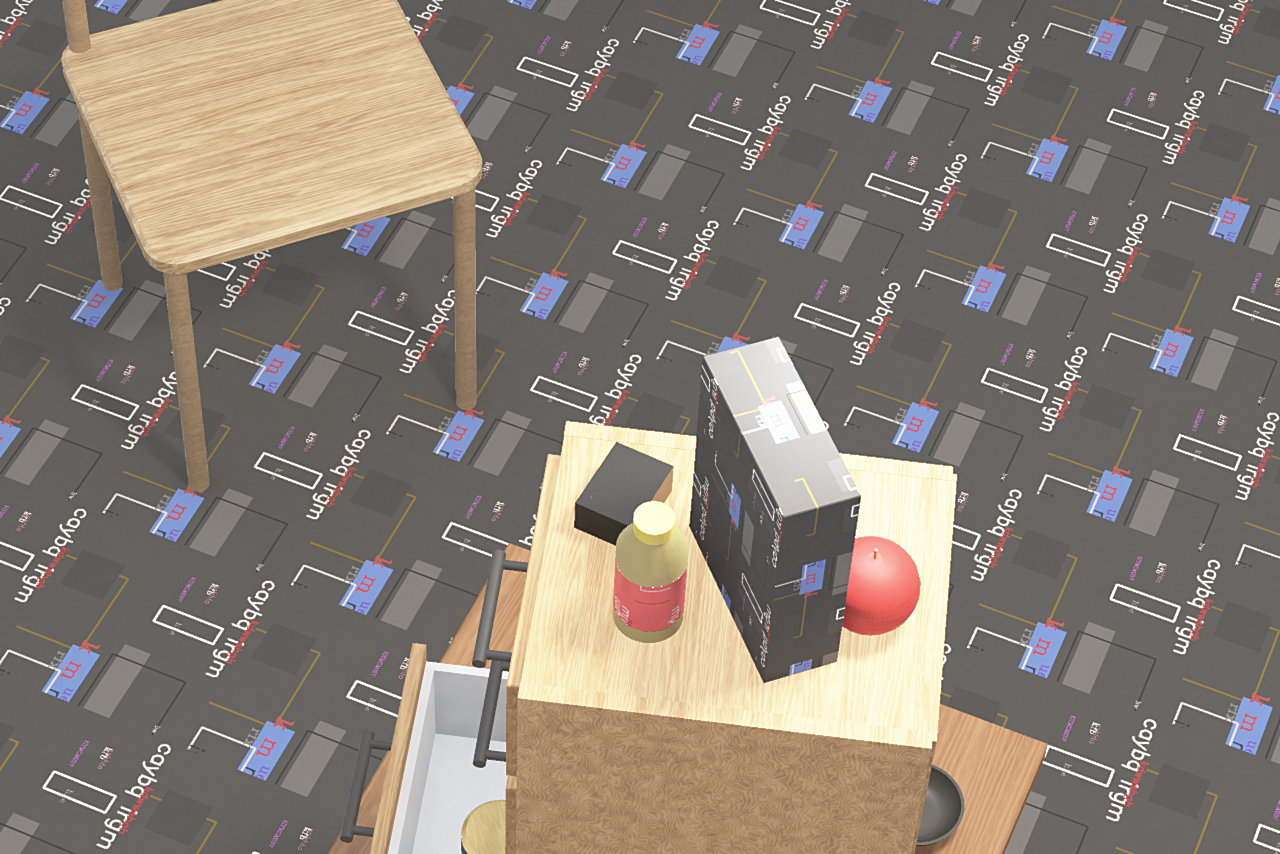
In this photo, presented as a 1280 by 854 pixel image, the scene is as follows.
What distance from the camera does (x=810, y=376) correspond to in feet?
14.41

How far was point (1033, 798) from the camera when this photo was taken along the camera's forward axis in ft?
13.04

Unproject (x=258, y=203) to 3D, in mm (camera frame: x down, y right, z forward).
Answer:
(-275, -470, 3935)

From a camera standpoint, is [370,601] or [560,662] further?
[370,601]

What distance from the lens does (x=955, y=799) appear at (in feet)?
9.80

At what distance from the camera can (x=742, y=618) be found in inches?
93.95

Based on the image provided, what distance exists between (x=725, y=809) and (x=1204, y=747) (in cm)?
171.9

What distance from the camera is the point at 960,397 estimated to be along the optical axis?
4.38 metres

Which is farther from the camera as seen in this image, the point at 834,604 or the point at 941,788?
the point at 941,788

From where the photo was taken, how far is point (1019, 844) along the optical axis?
393.2 cm

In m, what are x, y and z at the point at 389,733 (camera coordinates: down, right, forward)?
(0.384, -0.314, 4.001)

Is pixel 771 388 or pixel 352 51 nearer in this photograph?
pixel 771 388

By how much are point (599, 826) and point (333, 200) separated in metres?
1.61

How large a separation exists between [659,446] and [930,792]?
2.106ft

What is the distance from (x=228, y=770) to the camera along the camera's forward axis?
12.986 feet

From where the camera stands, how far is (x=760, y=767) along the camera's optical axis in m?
2.39

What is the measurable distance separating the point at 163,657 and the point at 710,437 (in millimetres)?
1861

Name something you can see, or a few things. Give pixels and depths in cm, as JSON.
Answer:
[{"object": "block", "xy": [621, 491], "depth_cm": 244.5}]
